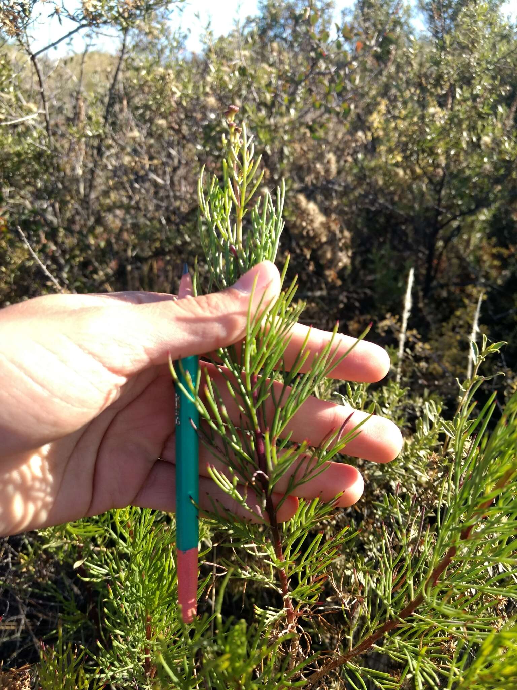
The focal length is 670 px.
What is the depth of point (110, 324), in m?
0.253
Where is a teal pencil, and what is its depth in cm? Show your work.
Position in the image: (186, 479)
Edge pixels: (186, 266), (189, 622)
Size in pixels = sqrt((189 - 186)^2 + (622 - 266)^2) = 356 px
Real size ≈ 12.3 cm
Depth = focal length * real size / size in pixels = 670 * 12.3 / 356 = 23.1 cm
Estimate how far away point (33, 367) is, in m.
0.257
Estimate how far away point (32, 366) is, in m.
0.257
